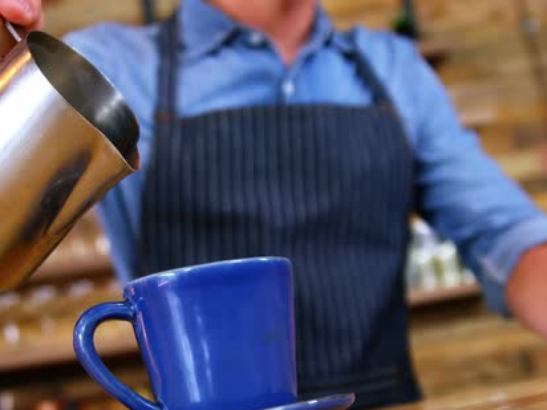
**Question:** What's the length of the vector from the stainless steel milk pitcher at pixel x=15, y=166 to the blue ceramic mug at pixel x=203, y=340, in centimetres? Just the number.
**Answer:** 12.2

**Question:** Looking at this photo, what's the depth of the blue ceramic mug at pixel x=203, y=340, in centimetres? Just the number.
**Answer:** 66.3

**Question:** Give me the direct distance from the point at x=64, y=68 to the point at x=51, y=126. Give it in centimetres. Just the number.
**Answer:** 7.4

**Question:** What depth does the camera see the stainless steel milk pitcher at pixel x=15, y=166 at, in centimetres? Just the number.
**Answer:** 69.7

